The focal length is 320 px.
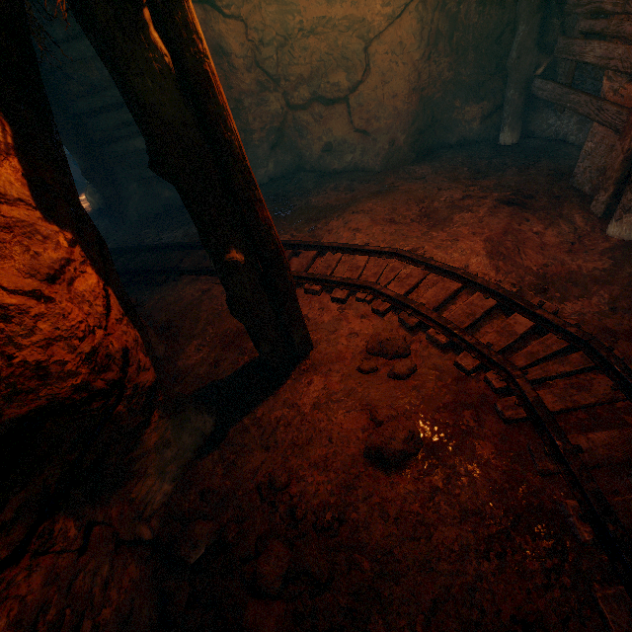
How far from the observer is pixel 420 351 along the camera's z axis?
3199 mm

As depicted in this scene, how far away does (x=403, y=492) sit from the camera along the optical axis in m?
2.23

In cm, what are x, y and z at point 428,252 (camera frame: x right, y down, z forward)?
(143, -81, 402)

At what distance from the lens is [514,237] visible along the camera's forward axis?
3895mm

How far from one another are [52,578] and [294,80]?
7.19 meters

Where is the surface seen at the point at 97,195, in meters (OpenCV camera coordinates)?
(-5.25, -2.90, 7.58)

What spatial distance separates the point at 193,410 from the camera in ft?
9.36

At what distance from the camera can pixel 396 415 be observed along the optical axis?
8.48ft

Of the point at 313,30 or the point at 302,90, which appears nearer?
the point at 313,30

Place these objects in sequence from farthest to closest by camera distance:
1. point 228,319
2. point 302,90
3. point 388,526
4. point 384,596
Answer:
point 302,90 > point 228,319 > point 388,526 > point 384,596

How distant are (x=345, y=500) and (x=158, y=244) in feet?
17.8

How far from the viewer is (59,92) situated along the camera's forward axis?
232 inches

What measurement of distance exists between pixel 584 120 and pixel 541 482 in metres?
6.05

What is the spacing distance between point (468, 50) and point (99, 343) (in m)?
7.26

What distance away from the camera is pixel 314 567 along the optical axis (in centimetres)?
202

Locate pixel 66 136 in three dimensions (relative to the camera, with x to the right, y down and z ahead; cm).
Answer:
(-473, -340, 600)

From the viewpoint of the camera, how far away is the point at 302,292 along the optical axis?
423 centimetres

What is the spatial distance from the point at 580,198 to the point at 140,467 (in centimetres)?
585

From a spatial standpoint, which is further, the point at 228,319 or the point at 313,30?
the point at 313,30

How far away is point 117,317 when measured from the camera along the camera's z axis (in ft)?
6.07

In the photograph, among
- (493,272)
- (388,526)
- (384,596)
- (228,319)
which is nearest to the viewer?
(384,596)

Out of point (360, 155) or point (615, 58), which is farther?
point (360, 155)

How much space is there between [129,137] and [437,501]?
8051mm
